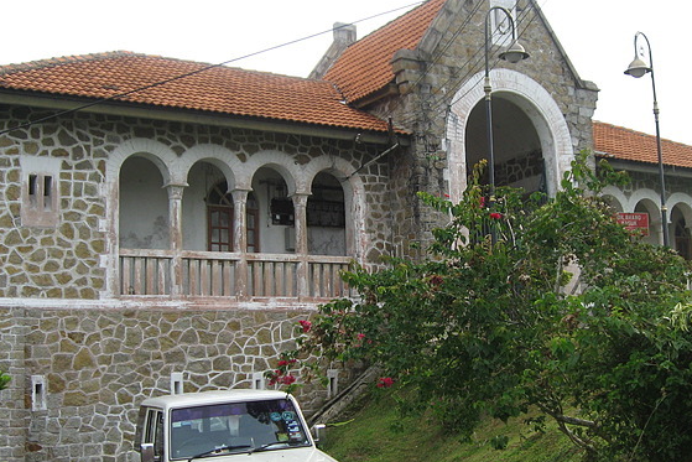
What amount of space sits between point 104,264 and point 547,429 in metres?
7.47

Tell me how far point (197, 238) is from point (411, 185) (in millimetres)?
4047

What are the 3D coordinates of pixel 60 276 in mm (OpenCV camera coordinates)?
(-4341, 699, 14643)

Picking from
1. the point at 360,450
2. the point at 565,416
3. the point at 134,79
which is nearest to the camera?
the point at 565,416

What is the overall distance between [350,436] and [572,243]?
6.17 meters

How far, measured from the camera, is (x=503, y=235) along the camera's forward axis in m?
10.1

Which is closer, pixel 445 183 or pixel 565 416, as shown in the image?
pixel 565 416

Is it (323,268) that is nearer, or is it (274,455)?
(274,455)

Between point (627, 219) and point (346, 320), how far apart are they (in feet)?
21.1

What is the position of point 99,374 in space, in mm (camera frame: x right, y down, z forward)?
(-3735, 2184, 14571)

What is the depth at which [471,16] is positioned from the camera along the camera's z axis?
1805 centimetres

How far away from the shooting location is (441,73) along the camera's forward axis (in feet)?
57.4

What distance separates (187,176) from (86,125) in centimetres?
238

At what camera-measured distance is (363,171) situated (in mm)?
17498

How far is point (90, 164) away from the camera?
15217 millimetres

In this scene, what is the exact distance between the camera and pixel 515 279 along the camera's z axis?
9066 mm

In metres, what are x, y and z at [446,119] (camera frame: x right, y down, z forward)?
(1.85, -2.06, 17.38)

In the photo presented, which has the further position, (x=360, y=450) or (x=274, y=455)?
(x=360, y=450)

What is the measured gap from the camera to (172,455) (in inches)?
365

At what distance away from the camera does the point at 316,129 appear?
16494mm

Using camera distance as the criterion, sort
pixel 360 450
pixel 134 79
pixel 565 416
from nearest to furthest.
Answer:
pixel 565 416 → pixel 360 450 → pixel 134 79

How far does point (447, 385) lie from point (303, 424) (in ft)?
5.63

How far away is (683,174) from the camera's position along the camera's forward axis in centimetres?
2143
